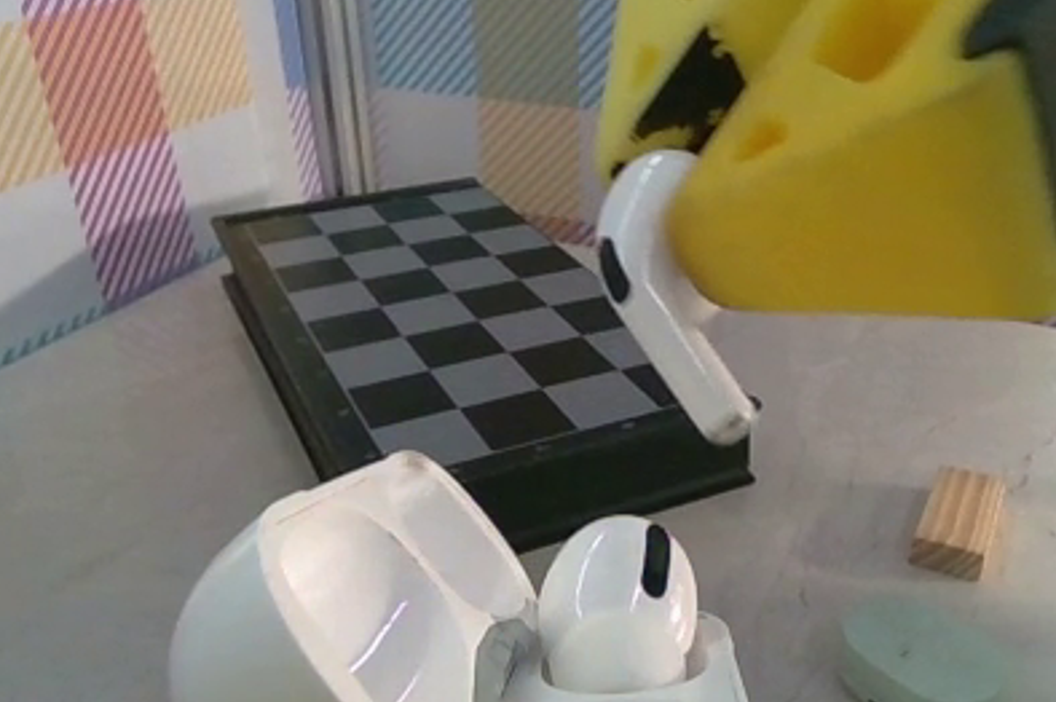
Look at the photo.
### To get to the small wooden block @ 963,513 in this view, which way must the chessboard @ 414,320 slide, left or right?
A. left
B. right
B. right

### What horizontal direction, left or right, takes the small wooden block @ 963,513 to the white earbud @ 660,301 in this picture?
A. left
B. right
A. left

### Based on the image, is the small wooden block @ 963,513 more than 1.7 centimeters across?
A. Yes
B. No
A. Yes

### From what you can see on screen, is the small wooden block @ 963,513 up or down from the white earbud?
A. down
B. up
A. down

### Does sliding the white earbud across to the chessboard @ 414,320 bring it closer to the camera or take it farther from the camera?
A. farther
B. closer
A. farther

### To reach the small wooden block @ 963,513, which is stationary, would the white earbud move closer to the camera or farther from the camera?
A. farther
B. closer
A. farther

